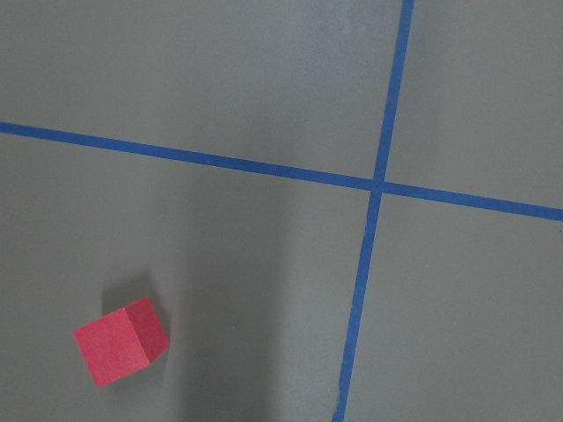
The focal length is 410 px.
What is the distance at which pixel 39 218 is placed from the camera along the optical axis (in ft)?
1.260

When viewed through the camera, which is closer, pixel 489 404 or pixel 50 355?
pixel 489 404

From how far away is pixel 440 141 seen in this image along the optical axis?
0.360 m

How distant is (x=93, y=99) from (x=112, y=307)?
0.642ft

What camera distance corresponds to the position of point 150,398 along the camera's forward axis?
0.377 m

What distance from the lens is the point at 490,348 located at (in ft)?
1.170

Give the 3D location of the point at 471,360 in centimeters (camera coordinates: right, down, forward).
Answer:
(16.7, 13.3, 35.8)

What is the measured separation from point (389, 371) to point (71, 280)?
0.304 m

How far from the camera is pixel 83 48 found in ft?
1.255

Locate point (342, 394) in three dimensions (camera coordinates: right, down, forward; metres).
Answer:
(0.055, 0.166, 0.365)

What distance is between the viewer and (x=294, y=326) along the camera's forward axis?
1.207 ft

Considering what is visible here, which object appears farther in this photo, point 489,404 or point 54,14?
point 54,14

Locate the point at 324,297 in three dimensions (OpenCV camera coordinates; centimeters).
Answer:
(3.8, 8.0, 36.6)

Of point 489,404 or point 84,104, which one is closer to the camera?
point 489,404

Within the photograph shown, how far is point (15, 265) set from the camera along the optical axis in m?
0.385

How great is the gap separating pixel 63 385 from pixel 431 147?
405 millimetres

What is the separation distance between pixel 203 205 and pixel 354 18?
21.8cm

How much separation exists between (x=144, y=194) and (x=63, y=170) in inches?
3.22

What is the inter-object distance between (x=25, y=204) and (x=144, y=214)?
0.383 ft

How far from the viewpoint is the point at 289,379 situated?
0.368 meters

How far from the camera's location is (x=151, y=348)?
0.338 m
